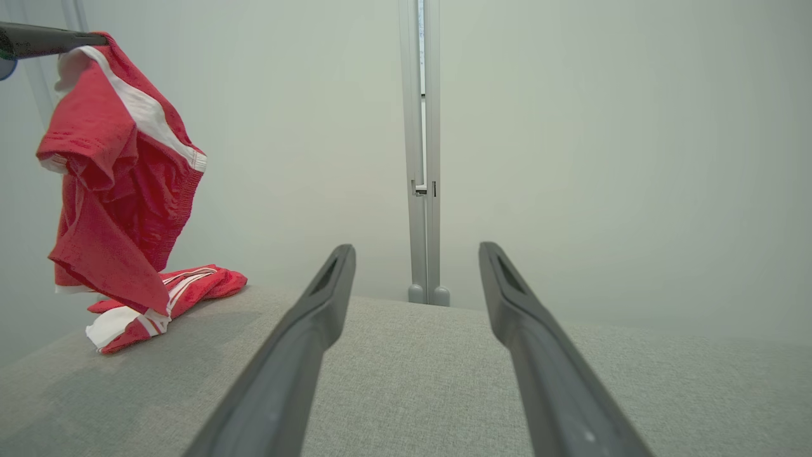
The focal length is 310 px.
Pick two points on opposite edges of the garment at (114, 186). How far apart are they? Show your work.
Real size ~ 23.0 cm
Edges: (90, 289), (141, 73)
Size in pixels = sqrt((141 - 90)**2 + (289 - 73)**2) = 222 px
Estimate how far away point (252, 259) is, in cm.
93.6
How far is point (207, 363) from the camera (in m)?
0.349
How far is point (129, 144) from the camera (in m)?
0.285
